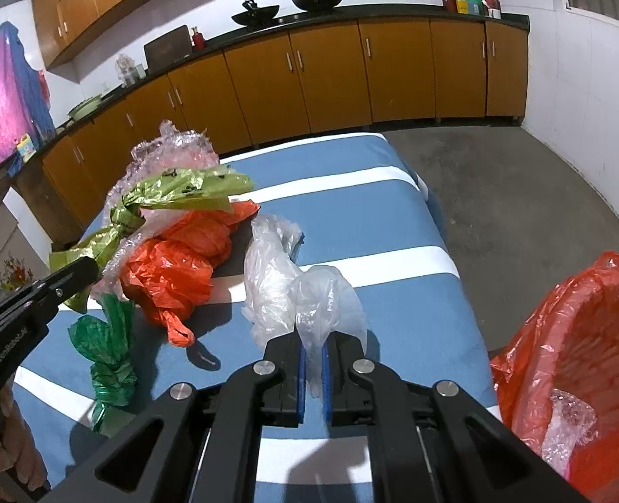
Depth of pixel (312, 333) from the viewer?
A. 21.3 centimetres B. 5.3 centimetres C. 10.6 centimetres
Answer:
C
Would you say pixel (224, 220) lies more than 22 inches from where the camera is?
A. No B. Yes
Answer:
A
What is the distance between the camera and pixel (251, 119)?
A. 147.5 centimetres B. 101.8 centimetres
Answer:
A
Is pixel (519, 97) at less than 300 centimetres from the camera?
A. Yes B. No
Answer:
A
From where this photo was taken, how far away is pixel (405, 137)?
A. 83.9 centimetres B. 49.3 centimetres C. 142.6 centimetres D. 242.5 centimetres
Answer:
C
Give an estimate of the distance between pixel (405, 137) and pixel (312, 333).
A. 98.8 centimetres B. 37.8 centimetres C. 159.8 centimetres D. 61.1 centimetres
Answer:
C
